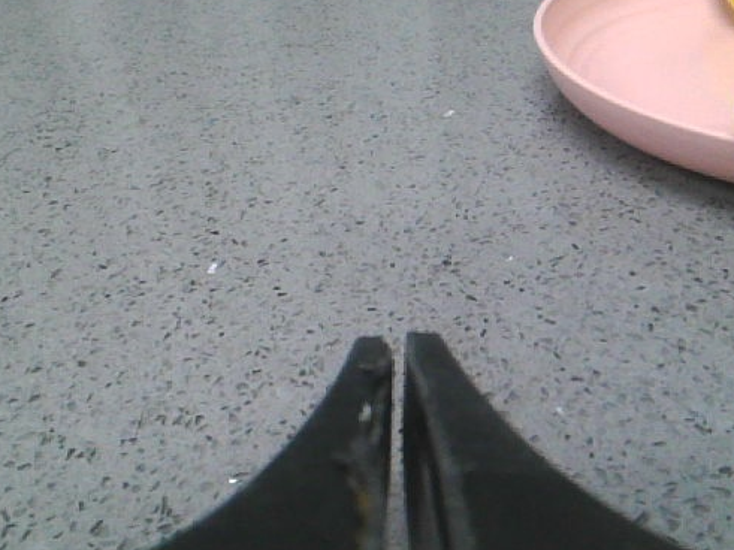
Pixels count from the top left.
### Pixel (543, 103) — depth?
29.2 cm

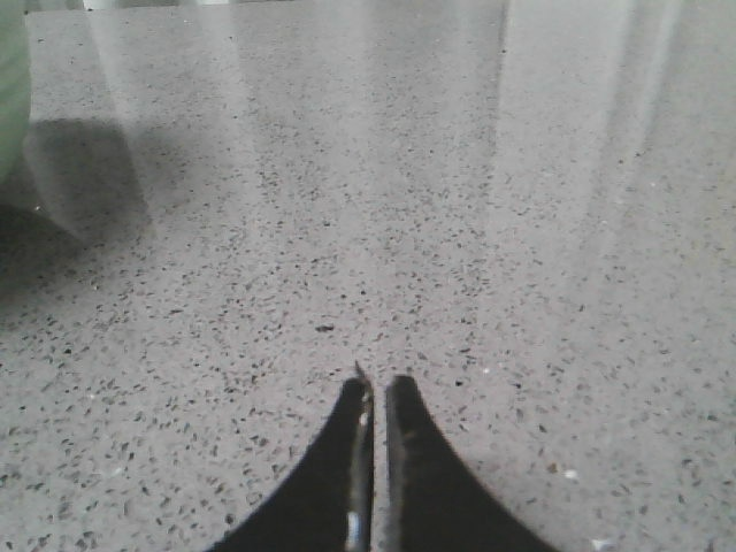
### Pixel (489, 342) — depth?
18.6 cm

